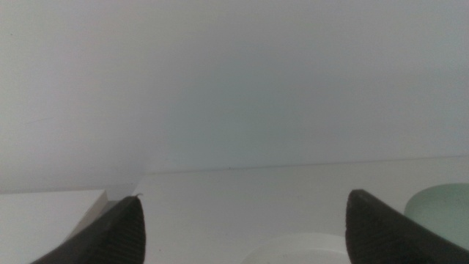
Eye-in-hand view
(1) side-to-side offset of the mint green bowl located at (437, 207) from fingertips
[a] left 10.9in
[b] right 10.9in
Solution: b
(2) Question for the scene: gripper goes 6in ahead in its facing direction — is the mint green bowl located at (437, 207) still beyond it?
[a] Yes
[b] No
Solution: a
